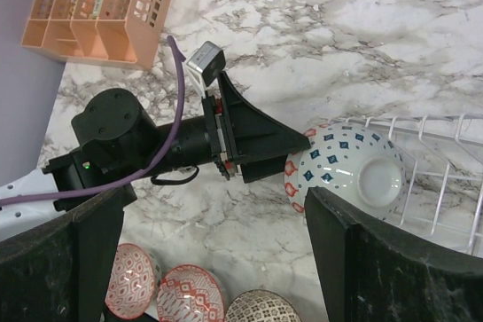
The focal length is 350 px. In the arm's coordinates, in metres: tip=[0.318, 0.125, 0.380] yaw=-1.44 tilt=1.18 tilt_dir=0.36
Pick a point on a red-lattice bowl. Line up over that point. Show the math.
Red-lattice bowl: at (190, 302)
Where the gripper would land: (357, 218)
Offset right in the picture ≈ -0.227 m
Offset up in the picture ≈ -0.109 m
Picture right, in the arm's axes = (cos(yaw), sin(yaw)) = (cos(-1.44), sin(-1.44)) = (0.130, -0.991)
Picture up, in the arm's axes = (-sin(yaw), cos(yaw)) = (0.991, 0.130)
Move = offset right · picture right + offset up · picture up = -0.227 · (0.130, -0.991) + (-0.109) · (0.991, 0.130) = (-0.138, 0.211) m
Target = tip + move = (0.318, 0.125) + (-0.138, 0.211) = (0.180, 0.336) m
Distance to move = √((-0.138)² + 0.211²) = 0.252 m
Lined up to begin with (within 0.02 m)? 0.252 ≥ 0.02, so no
